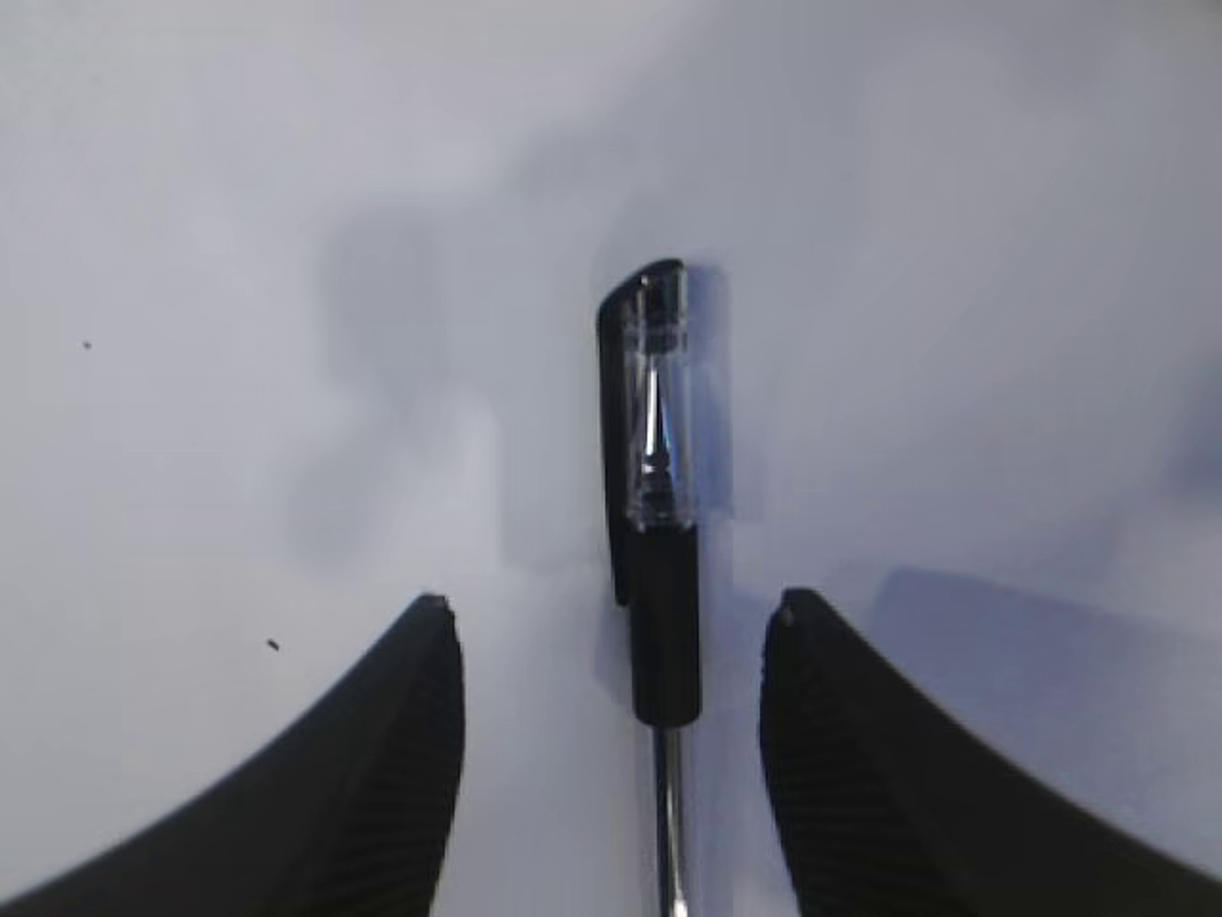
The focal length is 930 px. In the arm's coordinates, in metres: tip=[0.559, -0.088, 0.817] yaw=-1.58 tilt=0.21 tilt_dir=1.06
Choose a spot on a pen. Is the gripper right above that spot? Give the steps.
Pen: at (655, 497)
Going straight down, the gripper lands at: (620, 571)
Gap right in the image ≈ 0.005 m
Gap up in the image ≈ 0.011 m
Image right, in the arm's axes = (cos(yaw), sin(yaw)) = (cos(-1.58), sin(-1.58)) = (-0.009, -1.000)
Image up, in the arm's axes = (-sin(yaw), cos(yaw)) = (1.000, -0.009)
Move = gap right × image right + gap up × image up = 0.005 × (-0.009, -1.000) + 0.011 × (1.000, -0.009) = (0.011, -0.005) m
Goal = tip + move = (0.559, -0.088) + (0.011, -0.005) = (0.570, -0.093) m
Length of the move = √(0.011² + (-0.005)²) = 0.012 m
Lined up (within 0.02 m)? 0.012 < 0.02, so yes
